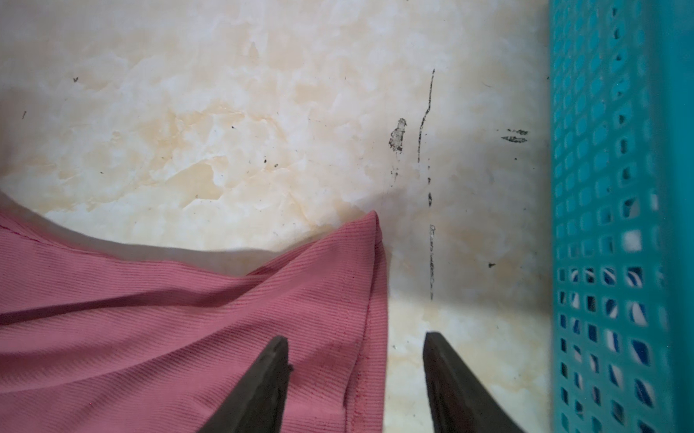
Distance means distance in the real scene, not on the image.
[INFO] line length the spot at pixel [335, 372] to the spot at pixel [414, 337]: 50 millimetres.
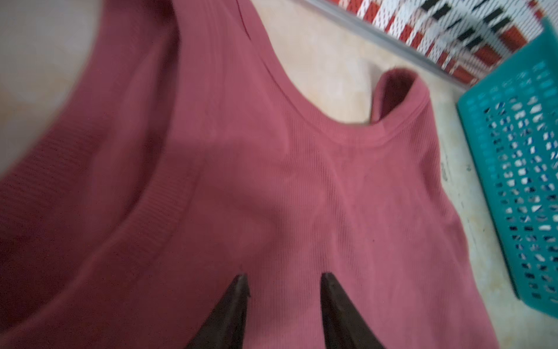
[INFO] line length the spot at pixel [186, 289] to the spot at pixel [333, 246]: 90 millimetres.
